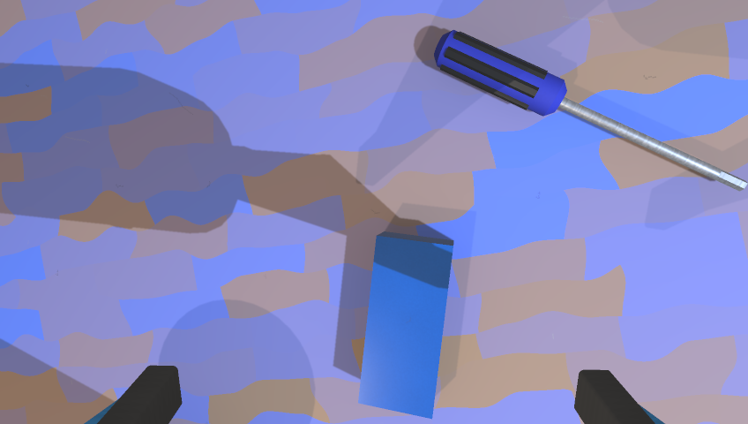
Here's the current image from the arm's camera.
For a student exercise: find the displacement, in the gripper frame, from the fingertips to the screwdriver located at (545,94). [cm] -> right: 6.4 centimeters, up: 7.7 centimeters, forward: 6.8 centimeters
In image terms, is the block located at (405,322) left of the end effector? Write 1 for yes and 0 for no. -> 0
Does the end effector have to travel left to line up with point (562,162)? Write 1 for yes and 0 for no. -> 0
